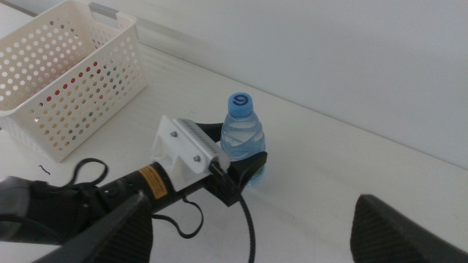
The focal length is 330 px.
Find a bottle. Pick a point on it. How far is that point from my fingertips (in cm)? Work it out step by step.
Where the fingertips would meet: at (249, 222), depth ≈ 11.9 cm
Bottle: at (243, 136), depth ≈ 43.2 cm
Forward = object depth − fingertip depth = 43.2 − 11.9 = 31.3 cm
Right of the fingertips ≈ 1.1 cm
Down from the fingertips ≈ -2.8 cm
Straight-line distance = √(forward² + right² + down²) = √(31.3² + 1.1² + (-2.8)²) = 31.4 cm
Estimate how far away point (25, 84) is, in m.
0.631
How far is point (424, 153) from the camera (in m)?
0.543
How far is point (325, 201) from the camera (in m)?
0.496
